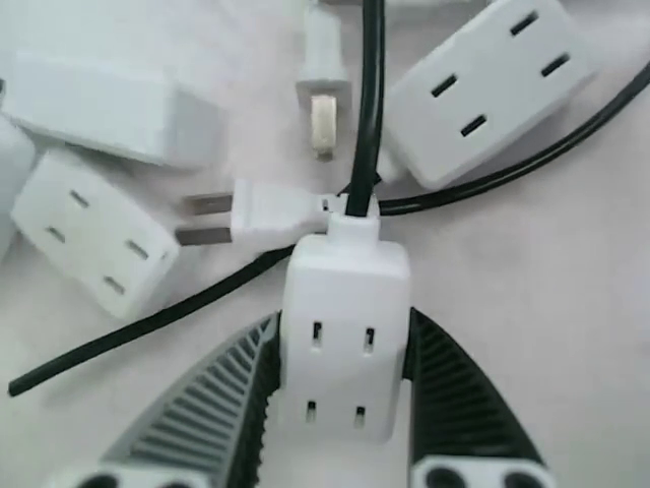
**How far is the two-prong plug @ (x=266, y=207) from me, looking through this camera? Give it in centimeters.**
about 11.8 centimetres

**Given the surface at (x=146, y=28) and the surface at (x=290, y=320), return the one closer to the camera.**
the surface at (x=290, y=320)

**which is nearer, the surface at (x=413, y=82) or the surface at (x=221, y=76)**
the surface at (x=413, y=82)

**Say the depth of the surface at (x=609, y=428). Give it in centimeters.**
about 13.3 centimetres

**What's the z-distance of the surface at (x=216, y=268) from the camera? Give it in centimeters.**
about 14.4 centimetres

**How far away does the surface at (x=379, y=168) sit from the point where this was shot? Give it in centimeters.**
about 12.0 centimetres

